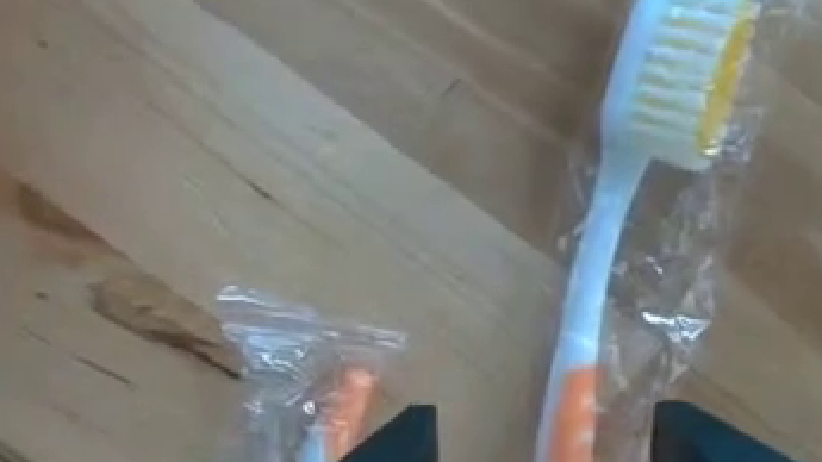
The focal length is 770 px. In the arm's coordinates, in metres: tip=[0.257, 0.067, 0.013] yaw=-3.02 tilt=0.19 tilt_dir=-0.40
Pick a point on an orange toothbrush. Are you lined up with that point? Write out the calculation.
Orange toothbrush: at (568, 441)
Going straight down, the gripper lands at: (569, 374)
Error right in the picture ≈ 0.001 m
Error up in the picture ≈ -0.012 m
Picture right, in the arm's axes = (cos(yaw), sin(yaw)) = (cos(-3.02), sin(-3.02)) = (-0.993, -0.121)
Picture up, in the arm's axes = (-sin(yaw), cos(yaw)) = (0.121, -0.993)
Move = error right × picture right + error up × picture up = 0.001 × (-0.993, -0.121) + (-0.012) × (0.121, -0.993) = (-0.002, 0.012) m
Target = tip + move = (0.257, 0.067) + (-0.002, 0.012) = (0.255, 0.079) m
Length of the move = √((-0.002)² + 0.012²) = 0.012 m
Lined up (within 0.02 m)? 0.012 < 0.02, so yes
